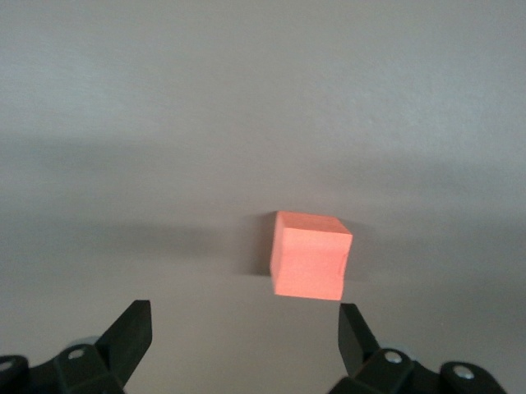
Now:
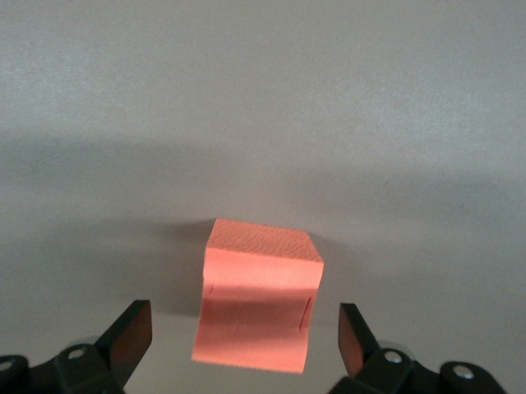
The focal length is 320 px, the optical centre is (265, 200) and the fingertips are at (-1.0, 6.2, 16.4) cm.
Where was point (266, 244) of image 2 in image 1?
[316, 225]
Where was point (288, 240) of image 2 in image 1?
[327, 223]
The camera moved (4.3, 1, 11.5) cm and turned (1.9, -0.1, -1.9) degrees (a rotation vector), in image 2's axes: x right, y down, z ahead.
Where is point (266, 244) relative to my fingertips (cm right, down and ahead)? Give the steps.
Same point in image 1: (316, 225)
Lens distortion: small
Without the rotation = (316, 225) rotated by (-1.9, 0.1, 1.9) degrees = (316, 237)
Disparity in x = 316 - 266 = 50 px
Pixels from centre = 316 - 265 = 51 px
Depth = (focal length × move right - pixels from centre × move ahead) / disparity = (320 × 4.3 - 51 × 11.5) / 50 = (1376 - 586.5) / 50 = 789.5 / 50 = 15.8 cm
Right of the camera = (x - centre x) × depth / focal length = (266 - 265) × 15.8 / 320 = 0.0 cm
Down from the camera = (y - centre y) × depth / focal length = (244 - 200) × 15.8 / 320 = 2.2 cm
From the fingertips = (right, down, depth) - fingertips = (0.0, 2.2, 15.8) - (-1.0, 6.2, 16.4) = (1.0, -4.0, -0.6) cm
If I closed now, would that point be between the fingertips? no
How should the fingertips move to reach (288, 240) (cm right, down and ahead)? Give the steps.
Same point in image 1: (327, 223)
Lens distortion: small
Without the rotation = (327, 223) rotated by (-1.9, 0.1, 1.9) degrees = (327, 236)
Disparity in x = 327 - 288 = 39 px
Pixels from centre = 327 - 265 = 62 px
Depth = (focal length × move right - pixels from centre × move ahead) / disparity = (320 × 4.3 - 62 × 11.5) / 39 = (1376 - 713) / 39 = 663 / 39 = 17.0 cm
Right of the camera = (x - centre x) × depth / focal length = (288 - 265) × 17.0 / 320 = 1.2 cm
Down from the camera = (y - centre y) × depth / focal length = (240 - 200) × 17.0 / 320 = 2.1 cm
From the fingertips = (right, down, depth) - fingertips = (1.2, 2.1, 17.0) - (-1.0, 6.2, 16.4) = (2.2, -4.1, 0.6) cm
If I closed now, would that point be between the fingertips? no
